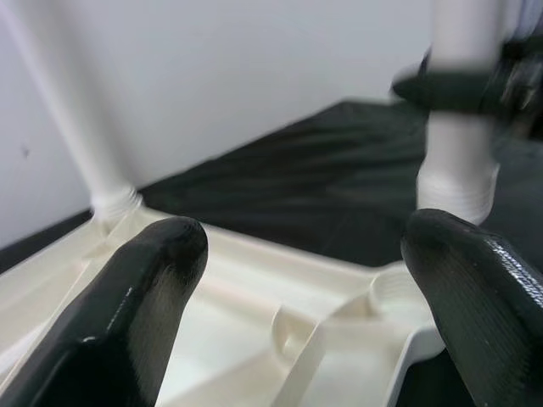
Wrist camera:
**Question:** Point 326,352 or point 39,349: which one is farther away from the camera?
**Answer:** point 326,352

